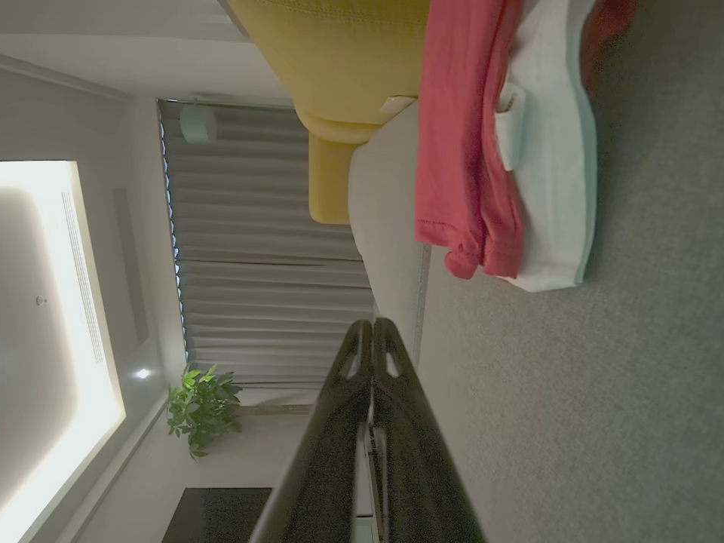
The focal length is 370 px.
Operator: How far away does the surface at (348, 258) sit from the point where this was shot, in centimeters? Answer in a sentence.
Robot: Looking through the camera, the surface at (348, 258) is about 402 cm away.
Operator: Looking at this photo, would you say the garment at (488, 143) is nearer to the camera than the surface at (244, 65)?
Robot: yep
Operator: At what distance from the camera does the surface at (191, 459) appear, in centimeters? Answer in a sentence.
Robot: The distance between the lens and the surface at (191, 459) is 322 cm.
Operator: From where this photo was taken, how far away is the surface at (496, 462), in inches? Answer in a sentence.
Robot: The surface at (496, 462) lies at roughly 9 in from the camera.
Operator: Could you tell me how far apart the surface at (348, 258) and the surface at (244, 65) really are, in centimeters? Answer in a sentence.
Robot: The Euclidean distance from the surface at (348, 258) to the surface at (244, 65) measures 218 cm.
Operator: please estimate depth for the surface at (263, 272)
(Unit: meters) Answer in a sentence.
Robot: The distance between the lens and the surface at (263, 272) is 4.03 m.
